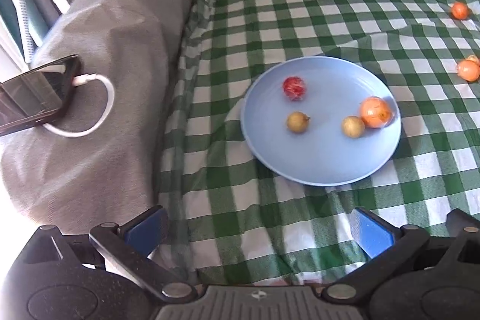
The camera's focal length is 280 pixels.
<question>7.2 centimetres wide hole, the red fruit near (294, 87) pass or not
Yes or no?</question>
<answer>yes</answer>
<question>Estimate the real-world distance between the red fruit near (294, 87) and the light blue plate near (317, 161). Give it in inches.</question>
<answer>4.1 inches</answer>
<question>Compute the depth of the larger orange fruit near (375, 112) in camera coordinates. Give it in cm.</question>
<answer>31.9 centimetres</answer>
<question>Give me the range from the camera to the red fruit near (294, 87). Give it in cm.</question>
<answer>36.1 centimetres</answer>
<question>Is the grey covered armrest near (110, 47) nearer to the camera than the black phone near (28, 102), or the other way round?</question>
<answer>the black phone</answer>
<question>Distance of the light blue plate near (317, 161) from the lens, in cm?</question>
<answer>32.4 centimetres</answer>
